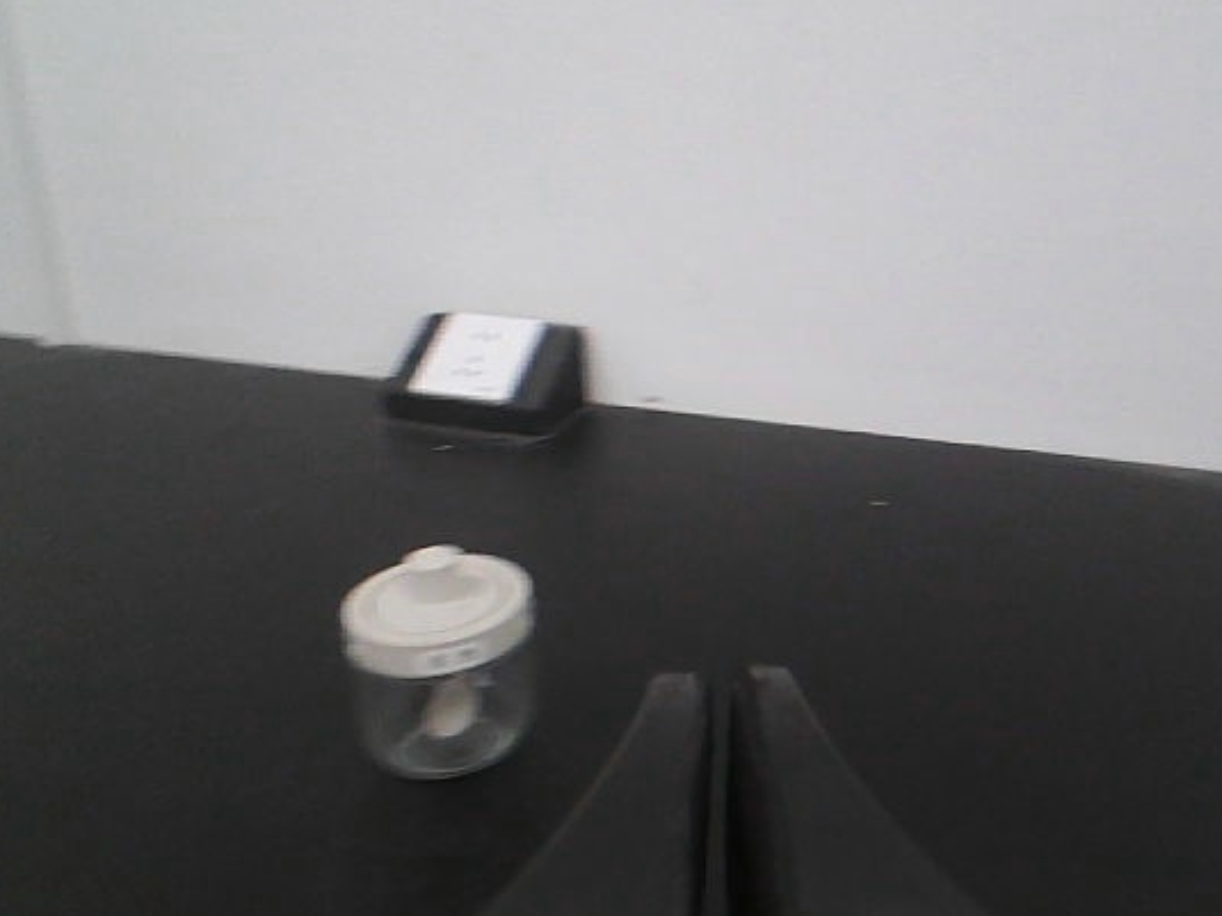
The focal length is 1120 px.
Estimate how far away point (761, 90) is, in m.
0.816
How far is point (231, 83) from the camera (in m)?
0.959
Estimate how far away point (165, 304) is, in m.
1.077
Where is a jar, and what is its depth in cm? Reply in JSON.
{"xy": [437, 629], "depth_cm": 48.5}
